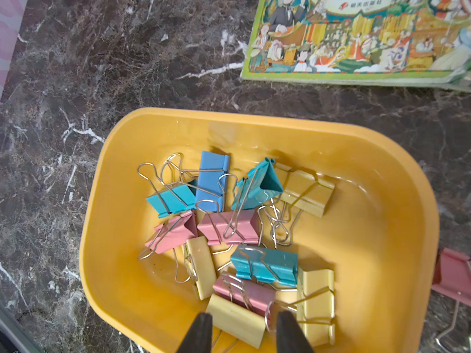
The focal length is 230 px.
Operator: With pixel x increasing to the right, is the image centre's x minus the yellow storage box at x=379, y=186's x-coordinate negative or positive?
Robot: negative
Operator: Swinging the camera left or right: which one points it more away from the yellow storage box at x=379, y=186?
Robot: left
